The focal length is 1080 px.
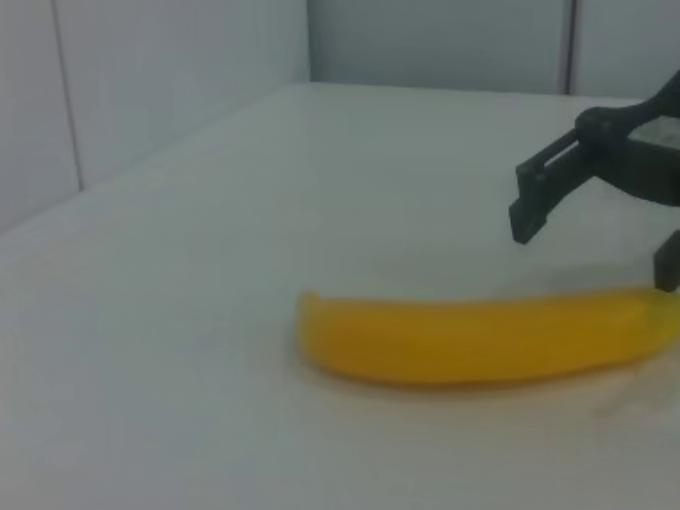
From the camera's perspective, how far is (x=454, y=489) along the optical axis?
1.358 feet

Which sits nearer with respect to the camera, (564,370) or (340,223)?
(564,370)

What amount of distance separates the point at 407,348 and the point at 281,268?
0.519 ft

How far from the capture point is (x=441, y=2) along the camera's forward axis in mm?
993

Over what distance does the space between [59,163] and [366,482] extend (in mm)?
398

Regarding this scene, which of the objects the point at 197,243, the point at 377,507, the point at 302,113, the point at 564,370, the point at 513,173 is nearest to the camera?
the point at 377,507

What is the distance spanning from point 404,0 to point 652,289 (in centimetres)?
55.7

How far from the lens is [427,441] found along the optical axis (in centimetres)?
44.5

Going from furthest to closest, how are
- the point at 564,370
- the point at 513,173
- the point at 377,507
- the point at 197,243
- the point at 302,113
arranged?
the point at 302,113, the point at 513,173, the point at 197,243, the point at 564,370, the point at 377,507

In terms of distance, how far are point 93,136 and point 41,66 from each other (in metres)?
0.074

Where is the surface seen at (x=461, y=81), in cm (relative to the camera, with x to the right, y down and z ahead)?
(11.1, -16.0, 101.3)

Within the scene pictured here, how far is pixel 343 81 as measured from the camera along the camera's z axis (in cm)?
105.5

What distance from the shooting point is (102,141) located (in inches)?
30.30

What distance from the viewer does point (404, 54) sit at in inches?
40.31

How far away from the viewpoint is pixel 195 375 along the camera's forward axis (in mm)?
502

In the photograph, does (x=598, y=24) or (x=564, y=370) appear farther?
(x=598, y=24)

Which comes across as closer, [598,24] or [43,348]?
[43,348]

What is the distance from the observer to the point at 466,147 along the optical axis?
0.827 meters

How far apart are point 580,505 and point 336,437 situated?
10.2cm

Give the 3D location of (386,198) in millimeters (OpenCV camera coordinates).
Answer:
(31, -37, 725)

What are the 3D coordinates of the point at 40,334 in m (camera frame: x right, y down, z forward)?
(-0.153, 0.041, 0.547)

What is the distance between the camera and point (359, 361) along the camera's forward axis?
48.8 centimetres

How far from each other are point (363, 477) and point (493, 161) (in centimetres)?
41.3
